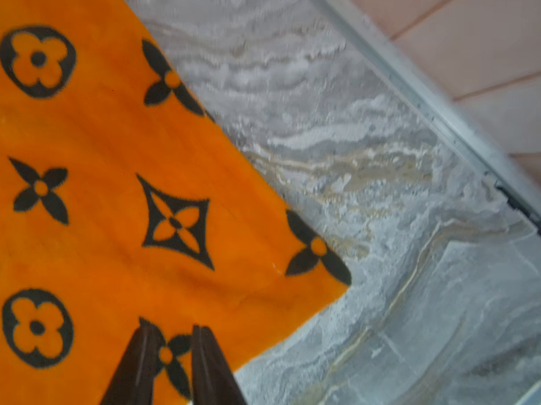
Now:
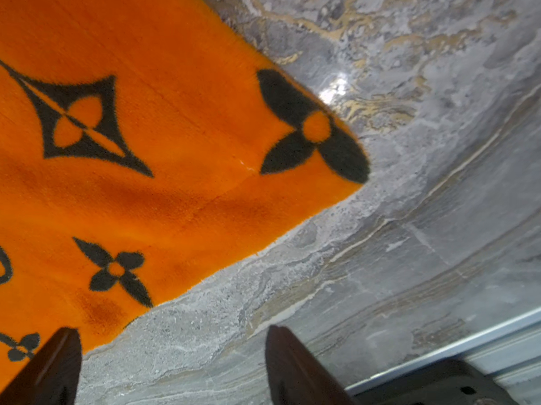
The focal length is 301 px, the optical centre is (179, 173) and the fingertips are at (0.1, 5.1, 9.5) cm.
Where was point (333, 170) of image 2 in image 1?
[330, 274]
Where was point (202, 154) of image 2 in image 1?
[250, 257]
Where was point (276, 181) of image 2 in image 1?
[295, 281]
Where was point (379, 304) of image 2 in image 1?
out of view
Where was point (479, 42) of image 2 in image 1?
[392, 215]
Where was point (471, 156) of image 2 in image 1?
[407, 283]
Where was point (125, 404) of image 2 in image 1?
out of view
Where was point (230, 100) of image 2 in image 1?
[270, 223]
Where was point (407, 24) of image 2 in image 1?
[356, 201]
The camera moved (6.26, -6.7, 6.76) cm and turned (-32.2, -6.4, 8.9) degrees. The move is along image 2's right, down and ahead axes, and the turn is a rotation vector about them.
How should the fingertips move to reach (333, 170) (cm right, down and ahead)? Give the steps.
In image 1: (330, 274)
Lens distortion: small, but non-square pixels can throw off triangulation
Depth ≈ 13.5 cm
Right of the camera = (x − centre x) × depth ÷ focal length = (333 − 179) × 13.5 ÷ 301 = 6.9 cm
Down from the camera = (y − centre y) × depth ÷ focal length = (170 − 173) × 13.5 ÷ 301 = -0.1 cm
Offset = (right, down, depth) − fingertips = (6.9, -0.1, 13.5) − (0.1, 5.1, 9.5) = (6.8, -5.2, 4.0) cm
Between the fingers? no
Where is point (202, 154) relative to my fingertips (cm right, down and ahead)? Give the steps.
In image 1: (250, 257)
Lens distortion: small, but non-square pixels can throw off triangulation
Depth ≈ 13.7 cm
Right of the camera = (x − centre x) × depth ÷ focal length = (202 − 179) × 13.7 ÷ 301 = 1.0 cm
Down from the camera = (y − centre y) × depth ÷ focal length = (154 − 173) × 13.7 ÷ 301 = -0.9 cm
Offset = (right, down, depth) − fingertips = (1.0, -0.9, 13.7) − (0.1, 5.1, 9.5) = (0.9, -6.0, 4.2) cm
Between the fingers? no
